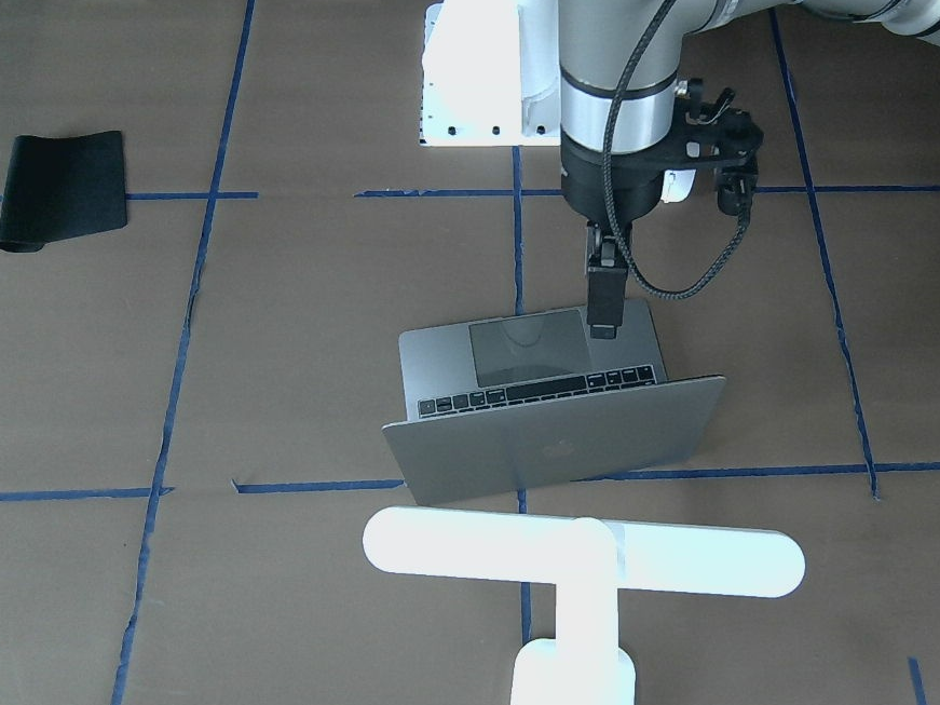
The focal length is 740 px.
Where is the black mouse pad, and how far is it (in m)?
(67, 186), 0.970 m
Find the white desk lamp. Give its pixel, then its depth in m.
(571, 693), 0.423 m
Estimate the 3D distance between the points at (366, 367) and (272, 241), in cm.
22.7
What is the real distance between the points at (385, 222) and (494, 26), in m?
0.28
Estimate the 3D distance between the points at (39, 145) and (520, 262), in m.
0.67
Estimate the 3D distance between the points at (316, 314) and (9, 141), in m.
0.51
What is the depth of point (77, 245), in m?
0.93
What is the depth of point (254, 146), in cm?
101.2
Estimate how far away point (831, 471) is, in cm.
85.2
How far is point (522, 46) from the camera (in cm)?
94.5
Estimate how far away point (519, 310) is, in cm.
92.2
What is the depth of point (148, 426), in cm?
84.3
